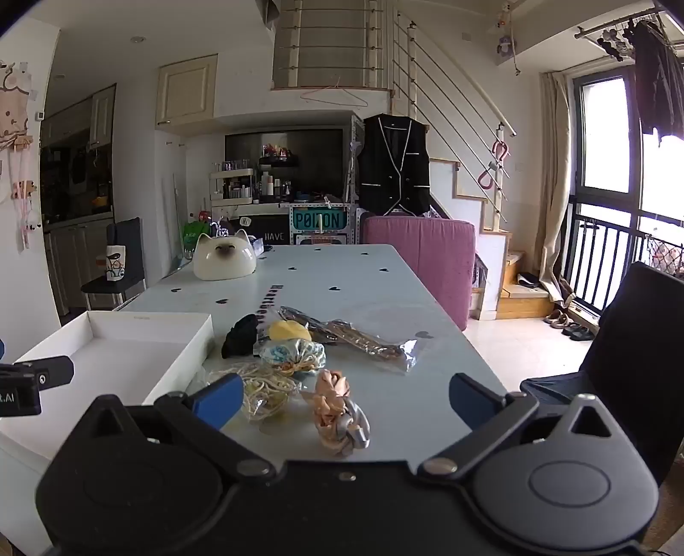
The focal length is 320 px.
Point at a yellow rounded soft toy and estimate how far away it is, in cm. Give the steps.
Position in the image: (283, 329)
Endpoints: (268, 330), (308, 330)
Size in the image = 308 − 268 = 40 px
Actual size ≈ 5.6 cm
Distance = focal length × actual size ÷ size in the image = 320 × 5.6 ÷ 40 = 44.8 cm
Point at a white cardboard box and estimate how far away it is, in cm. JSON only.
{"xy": [139, 358], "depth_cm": 40.1}
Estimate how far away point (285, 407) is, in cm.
33.4
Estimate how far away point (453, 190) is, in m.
2.04
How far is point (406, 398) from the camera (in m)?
0.35
